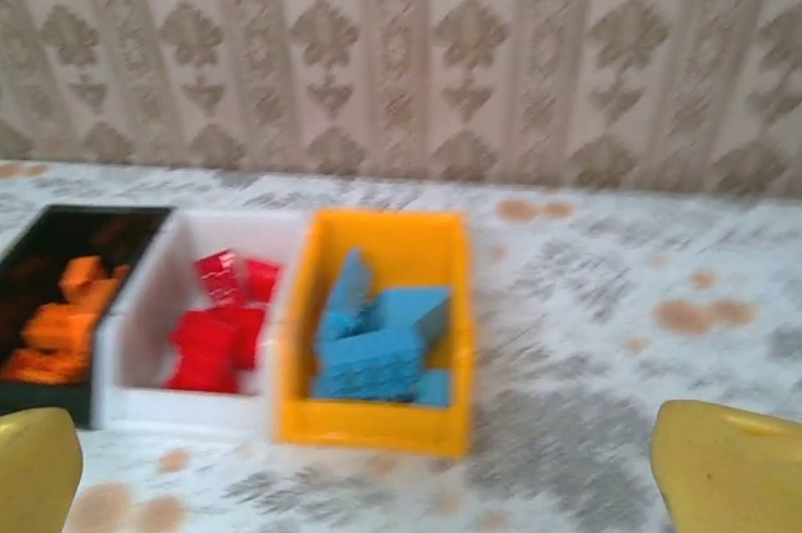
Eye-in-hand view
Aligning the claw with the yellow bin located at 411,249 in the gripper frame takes 4.3 cm right and 15.1 cm down.
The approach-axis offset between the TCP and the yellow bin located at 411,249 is 33.7 cm.
